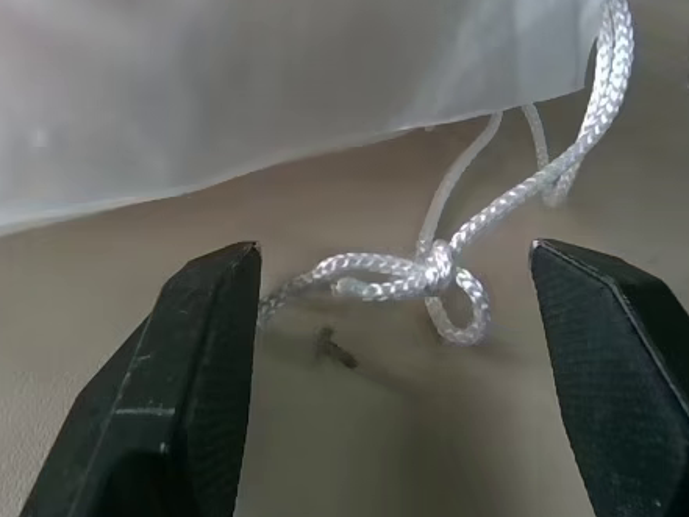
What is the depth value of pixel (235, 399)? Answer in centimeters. 8.0 centimeters
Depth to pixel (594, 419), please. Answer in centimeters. 8.1 centimeters
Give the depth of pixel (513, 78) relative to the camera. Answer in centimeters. 12.0 centimeters
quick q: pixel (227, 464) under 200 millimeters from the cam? yep
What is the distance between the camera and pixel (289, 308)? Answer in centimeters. 11.2 centimeters
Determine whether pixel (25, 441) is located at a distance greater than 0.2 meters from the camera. nope
